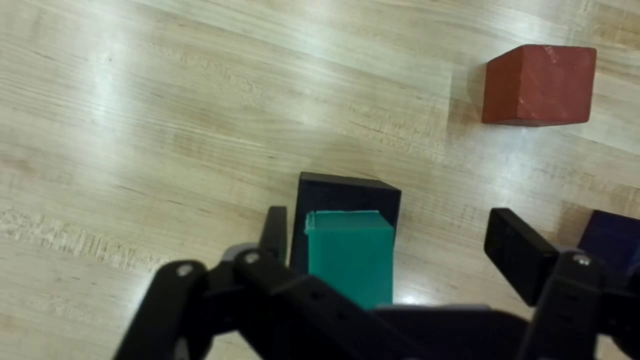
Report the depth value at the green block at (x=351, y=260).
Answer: 7.5 in
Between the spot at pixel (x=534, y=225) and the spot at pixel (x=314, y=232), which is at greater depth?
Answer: The spot at pixel (x=534, y=225)
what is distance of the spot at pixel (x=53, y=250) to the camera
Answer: 12.4 in
